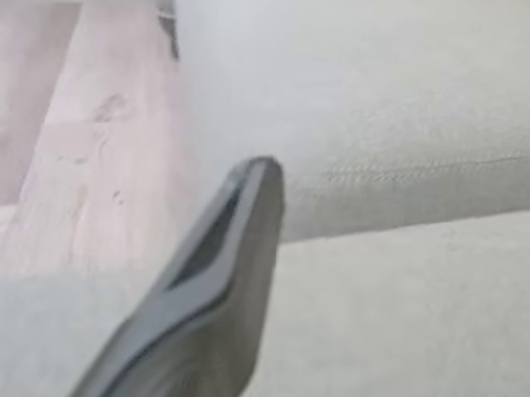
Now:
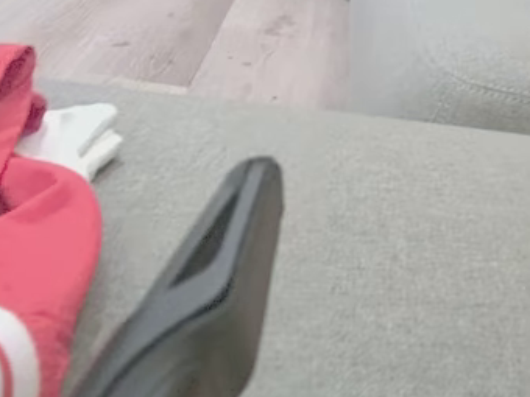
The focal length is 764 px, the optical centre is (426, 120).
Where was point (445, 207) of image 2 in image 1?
[291, 392]
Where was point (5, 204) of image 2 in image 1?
out of view
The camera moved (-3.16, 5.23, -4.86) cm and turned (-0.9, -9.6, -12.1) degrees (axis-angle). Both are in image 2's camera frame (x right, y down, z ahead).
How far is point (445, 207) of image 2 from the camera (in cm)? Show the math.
Same point in image 1: (291, 392)
Lens distortion: small
With the camera's turn undone = (291, 392) rotated by (0.9, 9.6, 12.1) degrees = (369, 353)
Disparity in y = 353 − 207 = 146 px
Pixels from centre = 353 − 120 = 233 px
Depth = (focal length × move down − pixels from centre × move ahead) ÷ disparity = (764 × 5.23 − 233 × (-4.86)) ÷ 146 = (3995.72 − (-1132.38)) ÷ 146 = 5128.1 ÷ 146 = 35.1 cm
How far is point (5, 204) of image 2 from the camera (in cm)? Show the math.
Same point in image 1: out of view, so can't triangulate
Depth ≈ 26.6 cm
